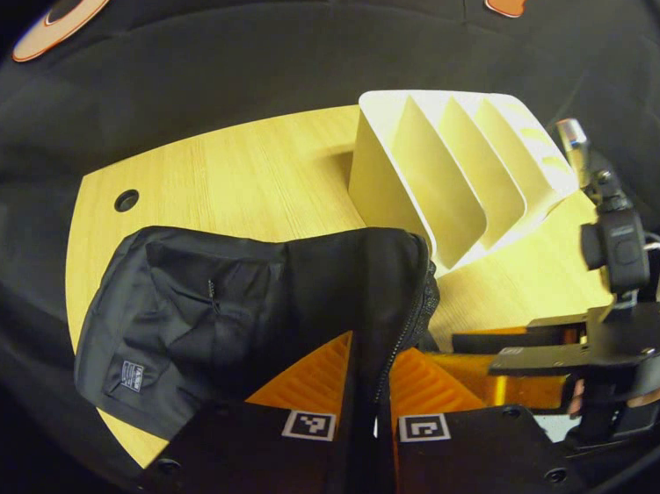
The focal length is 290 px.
Of the wooden table located at (x=228, y=180) and the black schoolbag located at (x=221, y=312), which lies nearer to the camera?
black schoolbag
Of the spot at pixel (x=452, y=197) and the spot at pixel (x=408, y=148), which has the smaller depth?
spot at pixel (x=452, y=197)
For this image, determine the depth of the bookshelf located at (x=457, y=180). In inches, please. No need to be exact. Digits only.
12
distance camera the spot at pixel (x=213, y=189)
In inches, please. No need to be exact. Digits only.
18
What's the distance from my viewpoint to the spot at pixel (x=455, y=149) in inches? No need to be exact. Digits only.
15
